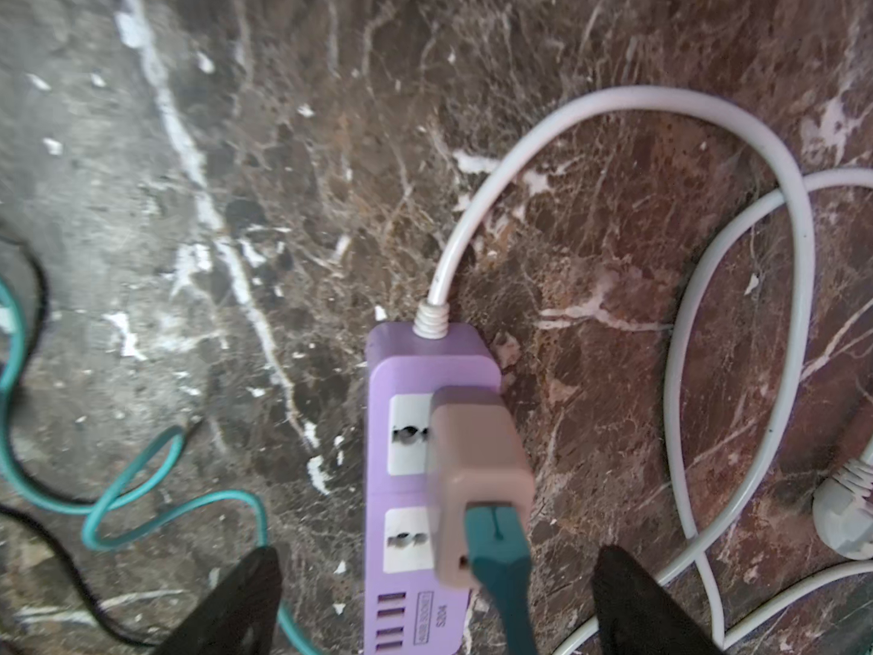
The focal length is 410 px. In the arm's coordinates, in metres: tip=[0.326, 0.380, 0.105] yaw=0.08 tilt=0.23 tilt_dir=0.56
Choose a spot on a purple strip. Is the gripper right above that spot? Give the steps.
Purple strip: at (424, 368)
Spot straight below the gripper: (403, 421)
Gap right in the picture ≈ 0.009 m
Gap up in the picture ≈ 0.019 m
Picture right, in the arm's axes = (cos(yaw), sin(yaw)) = (cos(0.08), sin(0.08)) = (0.997, 0.080)
Picture up, in the arm's axes = (-sin(yaw), cos(yaw)) = (-0.080, 0.997)
Move = gap right × picture right + gap up × picture up = 0.009 × (0.997, 0.080) + 0.019 × (-0.080, 0.997) = (0.007, 0.020) m
Goal = tip + move = (0.326, 0.380) + (0.007, 0.020) = (0.333, 0.400) m
Distance to move = √(0.007² + 0.020²) = 0.021 m
Lined up (within 0.02 m)? 0.021 ≥ 0.02, so no
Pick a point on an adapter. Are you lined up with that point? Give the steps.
Adapter: at (476, 463)
Spot straight below the gripper: (403, 421)
Gap right in the picture ≈ 0.015 m
Gap up in the picture ≈ 0.011 m (measured parallel to the ground, though from here the point appears below the landing spot)
Picture right, in the arm's axes = (cos(yaw), sin(yaw)) = (cos(0.08), sin(0.08)) = (0.997, 0.080)
Picture up, in the arm's axes = (-sin(yaw), cos(yaw)) = (-0.080, 0.997)
Move = gap right × picture right + gap up × picture up = 0.015 × (0.997, 0.080) + 0.011 × (-0.080, 0.997) = (0.014, 0.012) m
Goal = tip + move = (0.326, 0.380) + (0.014, 0.012) = (0.340, 0.392) m
Distance to move = √(0.014² + 0.012²) = 0.018 m
Lined up (within 0.02 m)? 0.018 < 0.02, so yes
